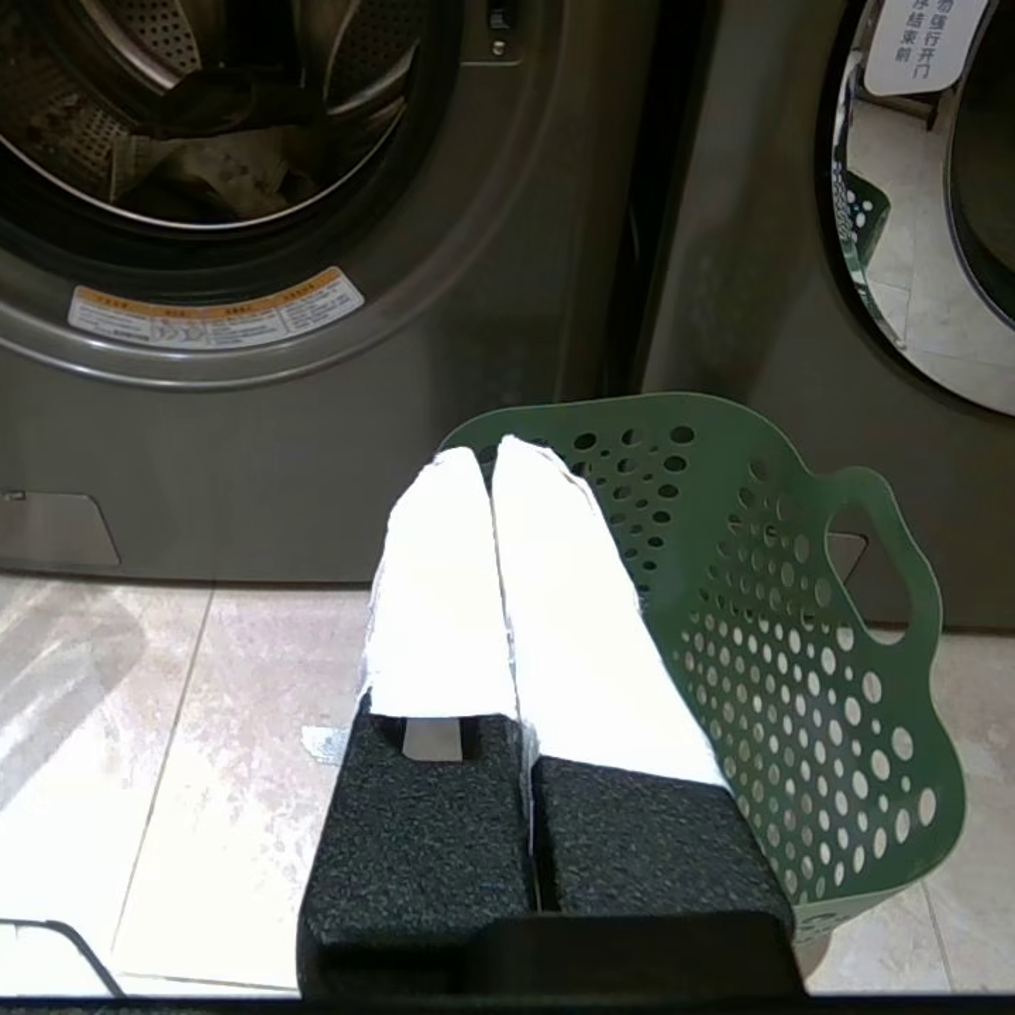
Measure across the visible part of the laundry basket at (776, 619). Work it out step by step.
Actual size ~ 38.3 cm
Edges: (620, 399), (945, 856)
Apparent size = sqrt((945 - 620)**2 + (856 - 399)**2) = 561 px
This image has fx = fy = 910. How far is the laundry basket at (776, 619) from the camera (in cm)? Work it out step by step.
Distance from the camera = focal length * actual size / apparent size = 910 * 38.3 / 561 = 62.1 cm
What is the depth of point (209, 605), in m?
0.975
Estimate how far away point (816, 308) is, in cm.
66.9
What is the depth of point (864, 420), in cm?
73.8
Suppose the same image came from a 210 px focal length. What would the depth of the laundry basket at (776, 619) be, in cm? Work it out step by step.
Distance from the camera = focal length * actual size / apparent size = 210 * 38.3 / 561 = 14.3 cm
